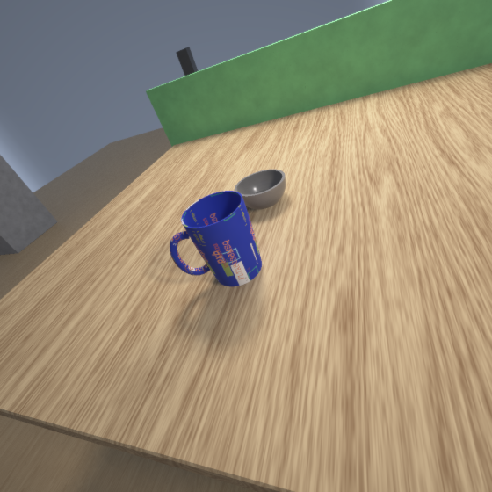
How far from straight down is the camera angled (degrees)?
55

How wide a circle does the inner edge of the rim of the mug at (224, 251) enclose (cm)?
7.5

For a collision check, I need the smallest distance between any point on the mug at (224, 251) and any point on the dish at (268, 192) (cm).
9.6

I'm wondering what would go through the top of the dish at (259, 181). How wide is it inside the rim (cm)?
8.4

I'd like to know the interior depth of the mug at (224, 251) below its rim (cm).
9.7

